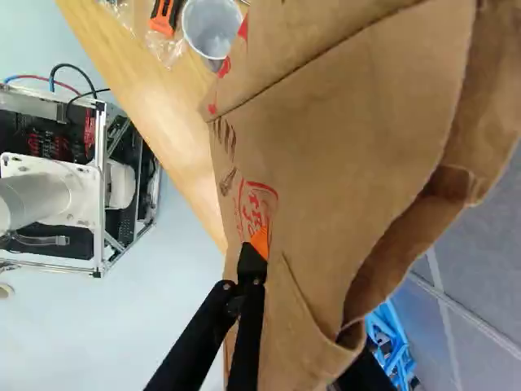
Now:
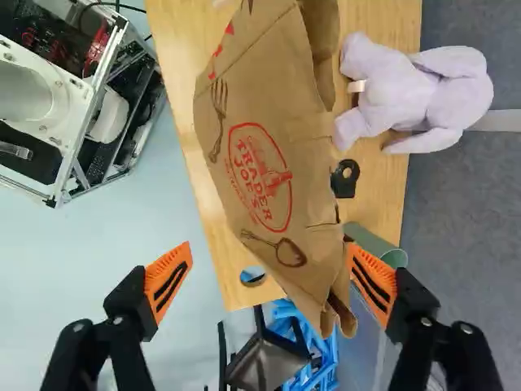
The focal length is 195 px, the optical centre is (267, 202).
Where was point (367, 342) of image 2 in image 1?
[430, 315]
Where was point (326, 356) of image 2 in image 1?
[394, 339]
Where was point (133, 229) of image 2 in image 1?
[172, 270]
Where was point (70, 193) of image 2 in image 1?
[110, 260]
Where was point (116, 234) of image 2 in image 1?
[160, 279]
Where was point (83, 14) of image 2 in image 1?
[68, 110]
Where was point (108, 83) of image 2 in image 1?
[109, 157]
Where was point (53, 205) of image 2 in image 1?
[99, 275]
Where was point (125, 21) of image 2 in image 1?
[103, 103]
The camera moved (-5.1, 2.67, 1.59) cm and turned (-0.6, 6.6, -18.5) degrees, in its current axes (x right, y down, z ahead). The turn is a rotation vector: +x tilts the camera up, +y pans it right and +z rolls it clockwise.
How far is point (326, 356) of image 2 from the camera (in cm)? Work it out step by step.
In image 1: (394, 339)
Lens distortion: small
Without the rotation = (394, 339) rotated by (0.6, -6.6, 18.5) degrees = (318, 357)
Parallax in x = 318 − 326 = -8 px, too small to triangulate
Estimated depth ≈ 160.6 cm
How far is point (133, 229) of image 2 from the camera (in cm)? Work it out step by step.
In image 1: (172, 270)
Lens distortion: small
Without the rotation = (172, 270) rotated by (0.6, -6.6, 18.5) degrees = (125, 233)
Parallax in x = 125 − 133 = -8 px, too small to triangulate
Estimated depth ≈ 114.0 cm
